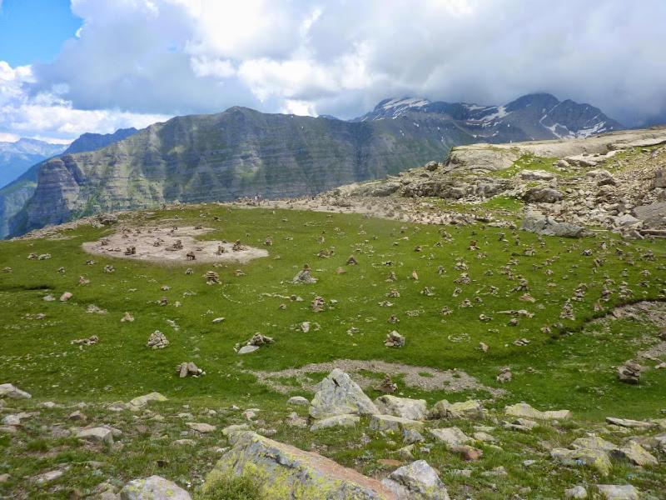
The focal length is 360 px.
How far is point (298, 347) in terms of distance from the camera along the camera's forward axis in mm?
36531

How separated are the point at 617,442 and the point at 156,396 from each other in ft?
90.0

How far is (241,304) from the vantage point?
46062mm

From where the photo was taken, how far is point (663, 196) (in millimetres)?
75875

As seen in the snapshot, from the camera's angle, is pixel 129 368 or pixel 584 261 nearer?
pixel 129 368

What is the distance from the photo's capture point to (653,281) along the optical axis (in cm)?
4456

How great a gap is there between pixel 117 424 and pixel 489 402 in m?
25.2

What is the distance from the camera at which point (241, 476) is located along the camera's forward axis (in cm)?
1039

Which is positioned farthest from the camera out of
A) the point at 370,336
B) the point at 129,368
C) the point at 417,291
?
the point at 417,291

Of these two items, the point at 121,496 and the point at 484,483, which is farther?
the point at 484,483

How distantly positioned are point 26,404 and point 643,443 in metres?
32.5

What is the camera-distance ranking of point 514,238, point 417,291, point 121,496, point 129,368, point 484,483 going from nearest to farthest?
point 121,496 → point 484,483 → point 129,368 → point 417,291 → point 514,238

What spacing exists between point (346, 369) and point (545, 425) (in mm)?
16815

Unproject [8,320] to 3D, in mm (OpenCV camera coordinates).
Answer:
(-36220, 7858, 39688)

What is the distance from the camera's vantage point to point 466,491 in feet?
39.2

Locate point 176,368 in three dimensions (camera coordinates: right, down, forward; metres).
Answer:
(-14.40, 10.88, 32.59)

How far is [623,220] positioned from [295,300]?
7111 centimetres

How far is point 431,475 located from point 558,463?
6.20 metres

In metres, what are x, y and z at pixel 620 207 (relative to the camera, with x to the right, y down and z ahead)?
(63.85, -9.33, 78.88)

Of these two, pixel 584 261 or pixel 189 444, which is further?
pixel 584 261

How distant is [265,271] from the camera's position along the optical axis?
57094 millimetres

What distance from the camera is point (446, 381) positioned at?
3103 centimetres

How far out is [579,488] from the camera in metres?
11.3
